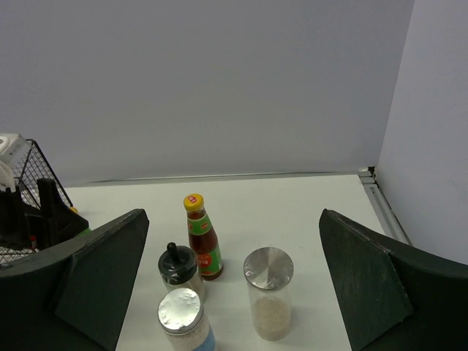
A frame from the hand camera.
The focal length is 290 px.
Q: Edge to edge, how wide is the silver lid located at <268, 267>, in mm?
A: About 67 mm, judging by the image.
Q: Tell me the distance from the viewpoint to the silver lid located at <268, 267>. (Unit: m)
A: The camera is 0.390 m from the silver lid located at <268, 267>.
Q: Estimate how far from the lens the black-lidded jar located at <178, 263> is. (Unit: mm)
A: Depth: 464 mm.
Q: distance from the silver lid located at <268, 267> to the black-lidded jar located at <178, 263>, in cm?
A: ~15.6 cm
